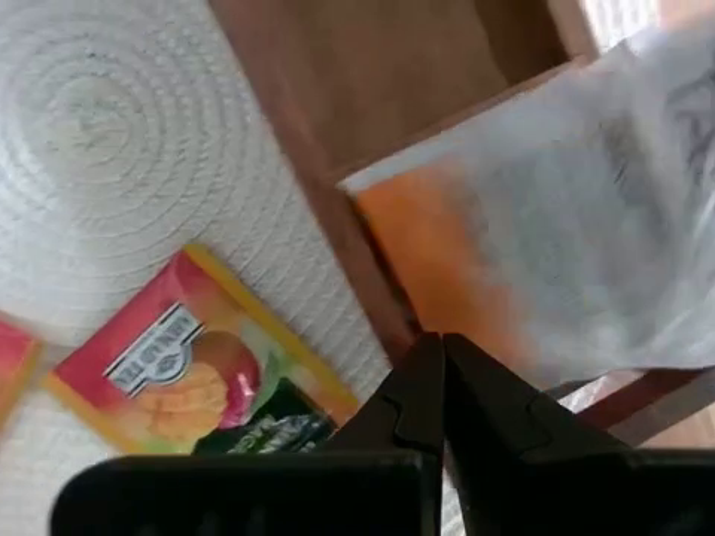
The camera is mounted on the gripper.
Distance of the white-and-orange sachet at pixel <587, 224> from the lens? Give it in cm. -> 9.5 cm
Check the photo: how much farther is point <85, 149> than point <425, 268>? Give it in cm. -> 4.4 cm
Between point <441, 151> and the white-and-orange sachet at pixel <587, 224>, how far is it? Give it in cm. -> 3.4 cm
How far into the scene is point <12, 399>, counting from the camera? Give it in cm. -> 16.1 cm
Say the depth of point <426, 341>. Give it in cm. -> 9.8 cm
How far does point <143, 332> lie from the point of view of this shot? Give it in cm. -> 15.6 cm
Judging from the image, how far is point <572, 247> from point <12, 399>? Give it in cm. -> 17.1 cm
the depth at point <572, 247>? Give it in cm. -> 9.6 cm
